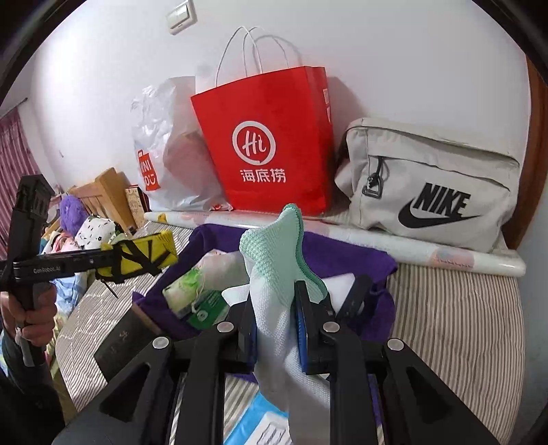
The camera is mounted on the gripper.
viewer distance to the white-and-mint cloth located at (274, 260)	114 mm
the grey sling bag located at (435, 185) vs point (316, 390) closest	point (316, 390)
nearer the camera, point (123, 318) or point (353, 186)	point (123, 318)
spatial distance point (152, 228) to the grey sling bag located at (435, 185)	632 mm
Distance (the white-and-mint cloth located at (274, 260), point (353, 186))	266 mm
further back: point (107, 147) or point (99, 272)	point (107, 147)
point (121, 209) to point (316, 390) dist	1083 mm
